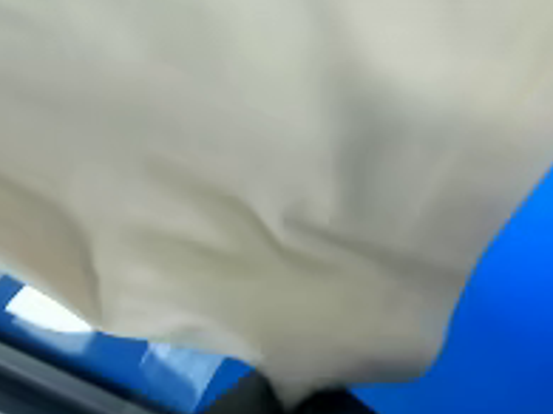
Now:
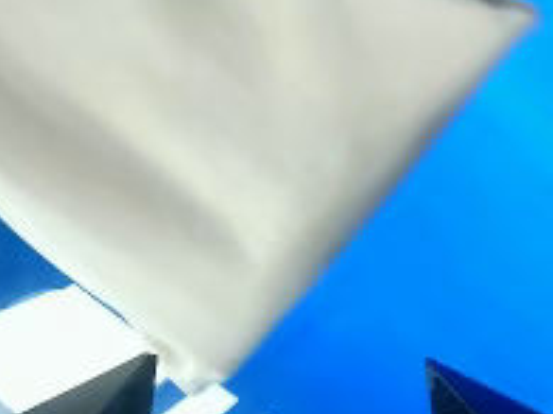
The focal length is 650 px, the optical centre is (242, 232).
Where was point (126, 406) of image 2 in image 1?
on the gripper
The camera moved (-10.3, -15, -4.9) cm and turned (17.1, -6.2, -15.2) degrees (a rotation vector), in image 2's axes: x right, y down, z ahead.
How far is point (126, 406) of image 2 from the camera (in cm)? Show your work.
Same point in image 1: it moves with the camera, so can't triangulate
Depth ≈ 14.2 cm
